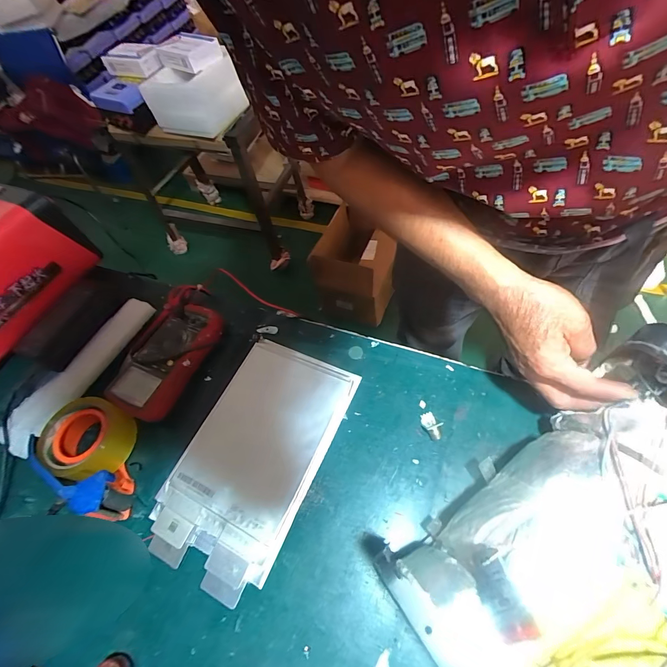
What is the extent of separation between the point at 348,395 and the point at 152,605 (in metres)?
0.31

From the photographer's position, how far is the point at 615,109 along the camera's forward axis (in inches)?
7.80

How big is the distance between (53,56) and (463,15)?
8.629 feet

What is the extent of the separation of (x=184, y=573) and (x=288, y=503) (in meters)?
0.14

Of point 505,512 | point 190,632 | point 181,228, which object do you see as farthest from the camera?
point 181,228

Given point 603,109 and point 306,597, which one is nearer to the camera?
point 603,109

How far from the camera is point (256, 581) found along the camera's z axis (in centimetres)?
35.3

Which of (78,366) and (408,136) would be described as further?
(78,366)

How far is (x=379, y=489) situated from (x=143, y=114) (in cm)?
147.4

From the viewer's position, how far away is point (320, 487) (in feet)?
1.34

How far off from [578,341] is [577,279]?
0.29 m

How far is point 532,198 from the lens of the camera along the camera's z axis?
27.4 cm

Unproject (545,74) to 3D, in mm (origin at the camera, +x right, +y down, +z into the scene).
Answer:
(106, -129, 174)

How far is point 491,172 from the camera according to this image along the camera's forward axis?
0.28m

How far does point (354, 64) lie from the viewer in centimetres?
20.1

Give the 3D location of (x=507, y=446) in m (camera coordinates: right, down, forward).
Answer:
(0.203, 0.132, 0.408)

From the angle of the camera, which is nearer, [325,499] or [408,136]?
[408,136]

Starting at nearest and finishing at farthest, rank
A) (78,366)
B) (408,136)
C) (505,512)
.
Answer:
(408,136) < (505,512) < (78,366)

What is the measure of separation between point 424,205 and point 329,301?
101.0 cm

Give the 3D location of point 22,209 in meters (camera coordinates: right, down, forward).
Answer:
(-0.510, -0.204, 0.574)

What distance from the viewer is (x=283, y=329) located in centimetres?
53.6

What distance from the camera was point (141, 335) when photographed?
0.52 meters

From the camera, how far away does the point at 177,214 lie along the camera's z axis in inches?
76.36
